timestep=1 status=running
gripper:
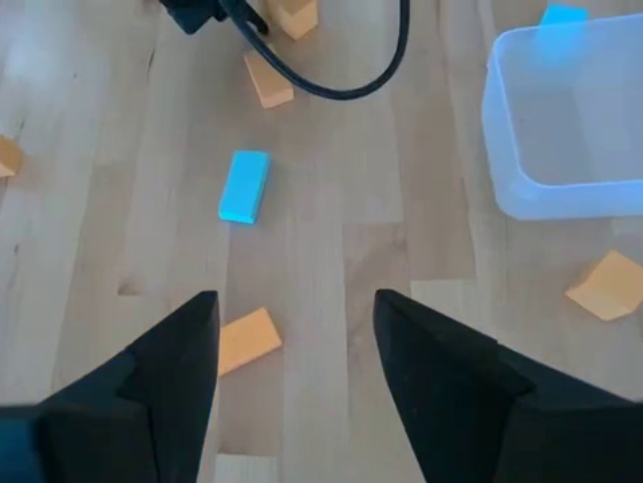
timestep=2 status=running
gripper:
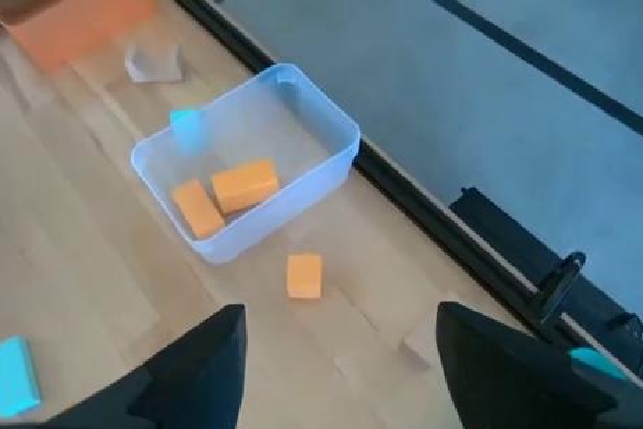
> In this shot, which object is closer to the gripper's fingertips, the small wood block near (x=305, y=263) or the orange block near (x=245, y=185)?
small wood block
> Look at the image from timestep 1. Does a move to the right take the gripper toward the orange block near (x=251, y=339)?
no
